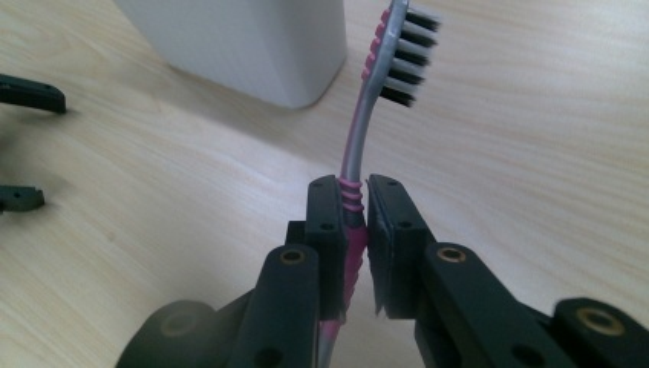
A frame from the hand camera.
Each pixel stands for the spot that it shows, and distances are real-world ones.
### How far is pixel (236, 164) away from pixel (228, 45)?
Approximately 2.8 inches.

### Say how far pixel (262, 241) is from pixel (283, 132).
Approximately 2.9 inches.

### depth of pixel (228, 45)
Approximately 7.2 inches.

